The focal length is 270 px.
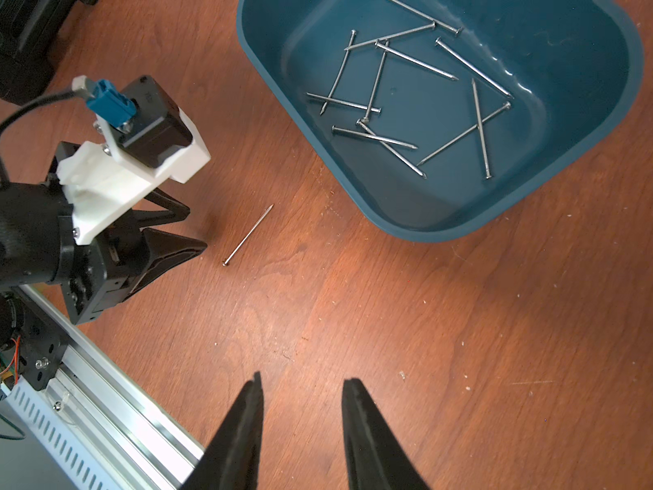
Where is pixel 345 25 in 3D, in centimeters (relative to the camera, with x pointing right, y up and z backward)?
(1.7, 18.7, -25.0)

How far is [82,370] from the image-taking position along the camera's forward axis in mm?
297

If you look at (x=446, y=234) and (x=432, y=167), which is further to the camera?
(x=432, y=167)

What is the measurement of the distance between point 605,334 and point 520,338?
4.9 centimetres

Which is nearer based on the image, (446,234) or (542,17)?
(446,234)

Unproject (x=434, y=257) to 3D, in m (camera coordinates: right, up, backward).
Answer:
(0.085, -0.009, -0.226)

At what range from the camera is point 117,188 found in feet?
0.500

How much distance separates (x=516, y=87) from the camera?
21.8cm

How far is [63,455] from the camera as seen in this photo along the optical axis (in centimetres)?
29.0

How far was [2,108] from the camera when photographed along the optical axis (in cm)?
36.3

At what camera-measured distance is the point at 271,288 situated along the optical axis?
25.4cm

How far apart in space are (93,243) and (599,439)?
0.351 m

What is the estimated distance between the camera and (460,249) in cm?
22.3

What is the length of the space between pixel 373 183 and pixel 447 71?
0.102 meters

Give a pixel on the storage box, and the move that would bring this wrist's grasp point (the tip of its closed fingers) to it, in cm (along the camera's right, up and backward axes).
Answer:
[583,106], offset (16.6, 13.0, -8.8)

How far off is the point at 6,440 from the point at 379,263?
1.560 ft

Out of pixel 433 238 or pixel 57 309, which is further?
pixel 57 309

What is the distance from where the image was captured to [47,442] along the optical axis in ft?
0.974
